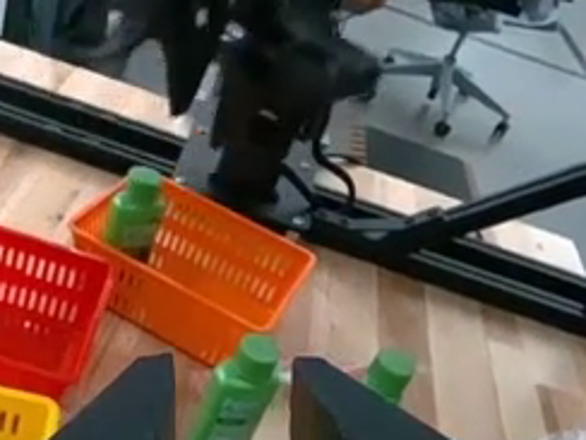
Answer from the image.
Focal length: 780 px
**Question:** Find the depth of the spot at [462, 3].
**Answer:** I'd say 1.876 m.

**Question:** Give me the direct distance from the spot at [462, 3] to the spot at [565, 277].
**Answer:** It comes to 1.238 m.

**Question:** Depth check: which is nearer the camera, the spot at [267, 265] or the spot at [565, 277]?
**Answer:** The spot at [267, 265] is closer to the camera.

